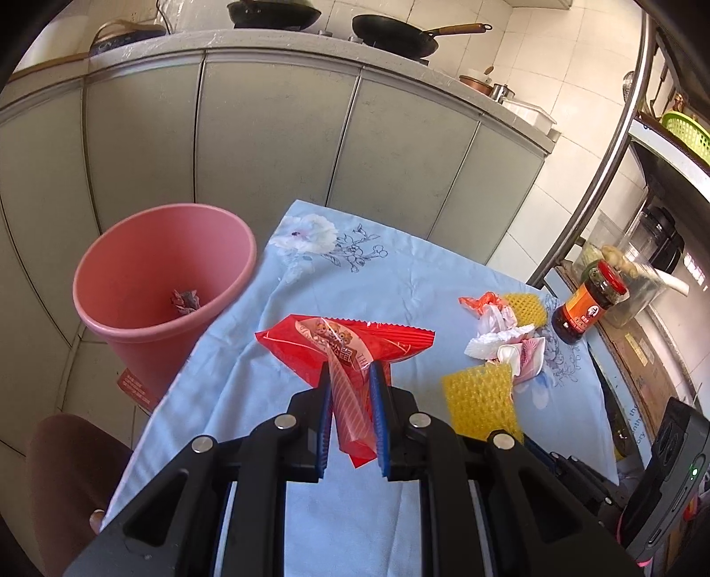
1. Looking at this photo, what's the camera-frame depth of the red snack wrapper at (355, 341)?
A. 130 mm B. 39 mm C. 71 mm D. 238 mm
A
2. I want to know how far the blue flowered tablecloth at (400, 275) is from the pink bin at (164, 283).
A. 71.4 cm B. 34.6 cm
B
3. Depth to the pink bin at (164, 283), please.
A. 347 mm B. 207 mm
A
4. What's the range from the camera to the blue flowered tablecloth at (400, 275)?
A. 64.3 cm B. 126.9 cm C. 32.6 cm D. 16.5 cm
C
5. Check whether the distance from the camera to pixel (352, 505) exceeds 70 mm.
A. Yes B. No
A
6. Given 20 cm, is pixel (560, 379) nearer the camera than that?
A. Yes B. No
B
